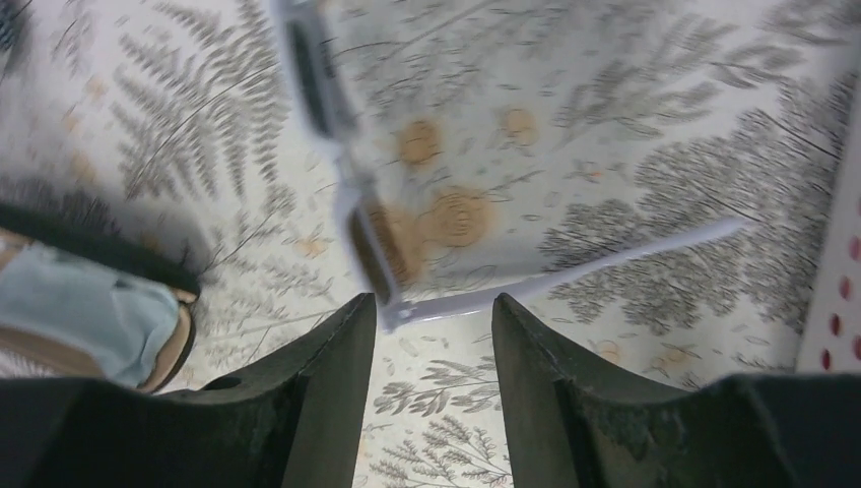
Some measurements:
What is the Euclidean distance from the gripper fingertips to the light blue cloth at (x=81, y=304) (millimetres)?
246
